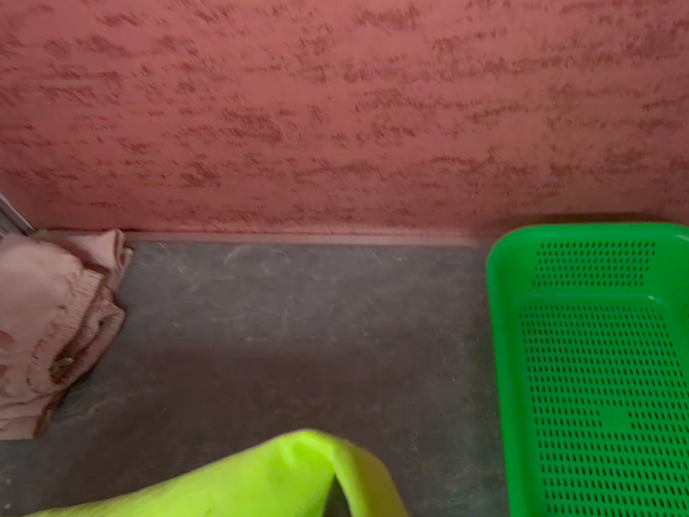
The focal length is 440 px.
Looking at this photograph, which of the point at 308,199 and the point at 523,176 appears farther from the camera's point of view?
the point at 308,199

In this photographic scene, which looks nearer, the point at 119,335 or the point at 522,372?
the point at 522,372

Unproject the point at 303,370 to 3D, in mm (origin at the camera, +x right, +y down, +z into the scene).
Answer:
(-55, 138, 591)

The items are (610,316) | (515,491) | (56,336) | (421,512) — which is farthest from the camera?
(56,336)

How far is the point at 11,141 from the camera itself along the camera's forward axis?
69.6 centimetres

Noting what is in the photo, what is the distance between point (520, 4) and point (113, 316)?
66.3 centimetres

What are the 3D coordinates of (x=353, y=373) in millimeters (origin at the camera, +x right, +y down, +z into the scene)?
(12, 139, 576)

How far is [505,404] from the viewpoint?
0.425m

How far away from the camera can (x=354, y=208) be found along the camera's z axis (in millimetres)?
685

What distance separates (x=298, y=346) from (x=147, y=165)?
35.5 cm

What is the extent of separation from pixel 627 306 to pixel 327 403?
0.398 meters

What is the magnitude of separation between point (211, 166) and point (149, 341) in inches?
10.18

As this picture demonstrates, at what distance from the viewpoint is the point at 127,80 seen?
1.868 feet

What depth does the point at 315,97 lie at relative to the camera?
1.778 ft

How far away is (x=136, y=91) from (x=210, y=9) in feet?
0.560

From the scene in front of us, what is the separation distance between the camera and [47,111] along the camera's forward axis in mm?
634

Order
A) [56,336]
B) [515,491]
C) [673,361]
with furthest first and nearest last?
1. [56,336]
2. [673,361]
3. [515,491]

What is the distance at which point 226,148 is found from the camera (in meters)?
0.633

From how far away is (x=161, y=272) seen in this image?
0.731 meters

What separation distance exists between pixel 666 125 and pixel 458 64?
25.4 cm

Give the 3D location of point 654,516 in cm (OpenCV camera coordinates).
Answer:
(30.2, 23.5, 43.1)

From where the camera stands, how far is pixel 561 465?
1.541 feet
